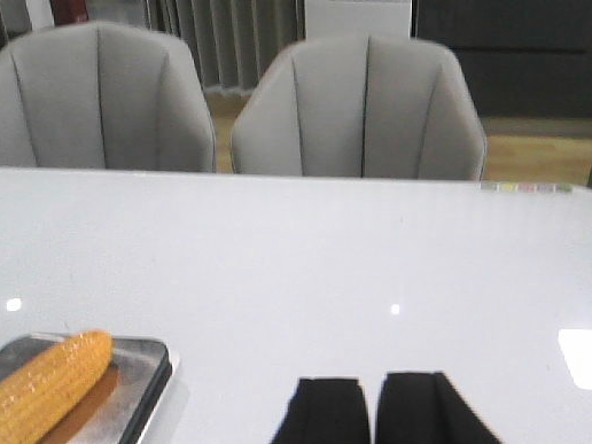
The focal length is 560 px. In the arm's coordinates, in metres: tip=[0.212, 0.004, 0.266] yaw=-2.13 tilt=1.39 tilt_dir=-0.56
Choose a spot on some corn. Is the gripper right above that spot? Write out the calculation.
Corn: at (34, 398)
Going straight down, the gripper lands at: (373, 417)
Error right in the image ≈ -0.220 m
Error up in the image ≈ 0.190 m
Image right, in the arm's axes = (cos(yaw), sin(yaw)) = (cos(-2.13), sin(-2.13)) = (-0.531, -0.848)
Image up, in the arm's axes = (-sin(yaw), cos(yaw)) = (0.848, -0.531)
Move = error right × image right + error up × image up = -0.220 × (-0.531, -0.848) + 0.190 × (0.848, -0.531) = (0.278, 0.086) m
Goal = tip + move = (0.212, 0.004) + (0.278, 0.086) = (0.490, 0.090) m
Length of the move = √(0.278² + 0.086²) = 0.291 m
Lined up (within 0.02 m)? 0.291 ≥ 0.02, so no
